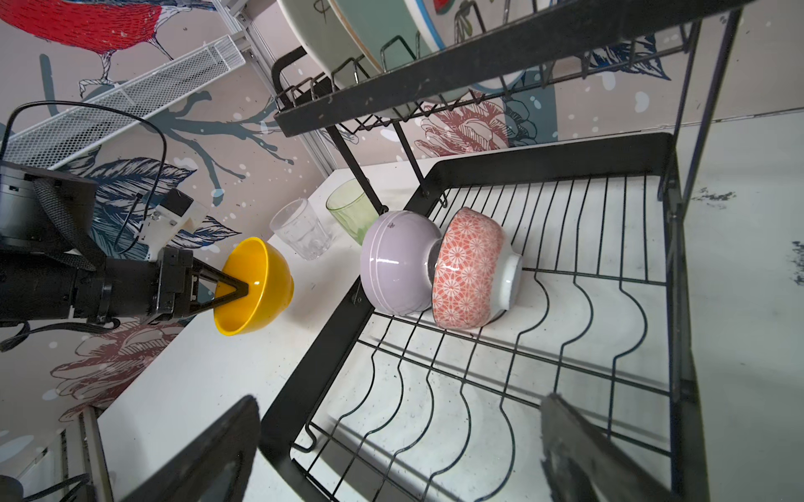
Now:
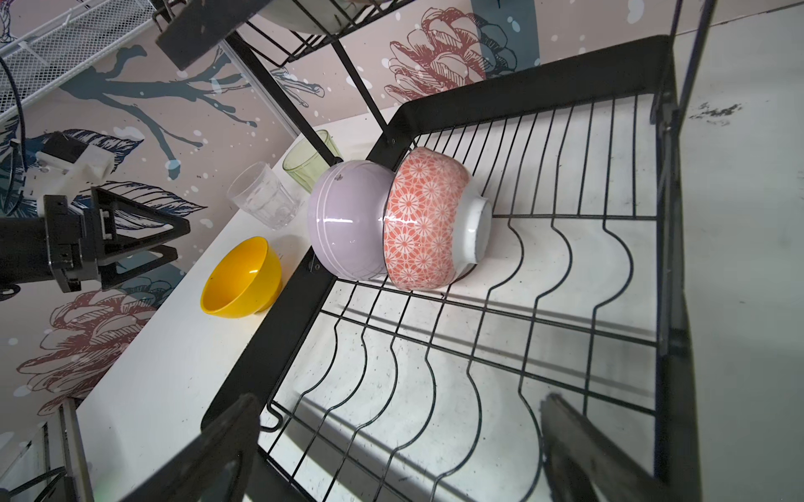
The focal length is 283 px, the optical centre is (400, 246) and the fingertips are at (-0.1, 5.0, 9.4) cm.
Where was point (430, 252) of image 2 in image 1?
[472, 297]
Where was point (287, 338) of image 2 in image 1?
[326, 365]
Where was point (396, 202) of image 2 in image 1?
[447, 253]
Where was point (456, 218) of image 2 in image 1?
[495, 270]
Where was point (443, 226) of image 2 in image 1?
[485, 276]
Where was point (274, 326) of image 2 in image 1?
[318, 353]
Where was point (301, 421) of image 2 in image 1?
[340, 443]
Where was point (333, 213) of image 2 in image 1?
[385, 255]
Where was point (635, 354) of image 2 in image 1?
[651, 402]
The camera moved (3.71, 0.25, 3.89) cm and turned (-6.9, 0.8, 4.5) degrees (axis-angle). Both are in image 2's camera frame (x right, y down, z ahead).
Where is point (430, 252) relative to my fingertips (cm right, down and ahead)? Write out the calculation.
Same point in image 1: (472, 297)
Lens distortion: small
Without the rotation = (472, 297) rotated by (6.9, -0.8, -4.5) degrees = (469, 257)
Disparity in x = 469 - 430 = 39 px
Pixels from centre = 469 - 400 = 69 px
Depth = (focal length * move right - pixels from centre * move ahead) / disparity = (283 * 3.71 - 69 * 3.89) / 39 = (1049.93 - 268.41) / 39 = 781.52 / 39 = 20.0 cm
Right of the camera = (x - centre x) * depth / focal length = (430 - 400) * 20.0 / 283 = 2.1 cm
Down from the camera = (y - centre y) * depth / focal length = (252 - 246) * 20.0 / 283 = 0.4 cm
From the fingertips = (right, down, depth) - fingertips = (2.1, 0.4, 20.0) - (-0.1, 5.0, 9.4) = (2.2, -4.6, 10.6) cm
Between the fingers? no
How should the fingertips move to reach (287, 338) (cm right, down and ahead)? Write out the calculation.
Same point in image 1: (326, 365)
Lens distortion: small
Without the rotation = (326, 365) rotated by (6.9, -0.8, -4.5) degrees = (333, 332)
Disparity in x = 333 - 287 = 46 px
Pixels from centre = 333 - 400 = -67 px
Depth = (focal length * move right - pixels from centre * move ahead) / disparity = (283 * 3.71 - (-67) * 3.89) / 46 = (1049.93 - (-260.63)) / 46 = 1310.56 / 46 = 28.5 cm
Right of the camera: about -11.5 cm
Down from the camera: about 8.7 cm
From the fingertips = (right, down, depth) - fingertips = (-11.5, 8.7, 28.5) - (-0.1, 5.0, 9.4) = (-11.4, 3.7, 19.1) cm
Between the fingers? no
